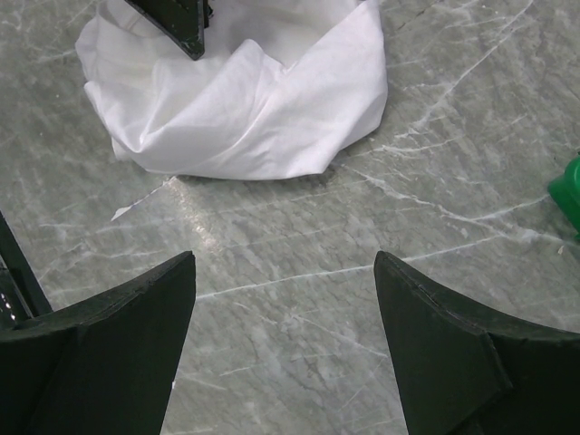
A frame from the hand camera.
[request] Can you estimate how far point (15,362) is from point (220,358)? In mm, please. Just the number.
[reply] 310
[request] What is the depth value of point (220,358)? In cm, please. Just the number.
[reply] 34.1
